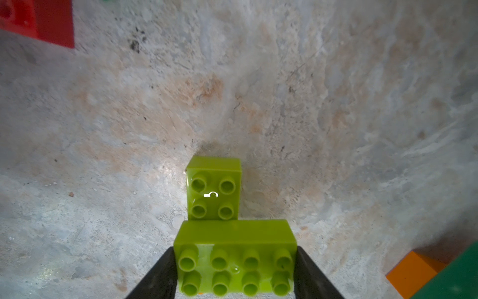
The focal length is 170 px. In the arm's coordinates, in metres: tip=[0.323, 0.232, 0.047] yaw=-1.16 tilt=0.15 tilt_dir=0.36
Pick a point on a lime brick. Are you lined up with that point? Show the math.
Lime brick: pixel (234, 269)
Where the gripper would land: (233, 253)
Error right in the image ~ 0.000 m
Error up in the image ~ -0.002 m
Image right, in the arm's axes = (cos(yaw), sin(yaw)) = (cos(-1.16), sin(-1.16)) = (0.399, -0.917)
Image up, in the arm's axes = (-sin(yaw), cos(yaw)) = (0.917, 0.399)
Move = error right * image right + error up * image up = 0.000 * (0.399, -0.917) + (-0.002) * (0.917, 0.399) = (-0.002, -0.001) m
New position = tip + move = (0.323, 0.232) + (-0.002, -0.001) = (0.321, 0.231) m
Length of the move = sqrt((-0.002)**2 + (-0.001)**2) = 0.002 m
Lined up (within 0.02 m)? 0.002 < 0.02, so yes
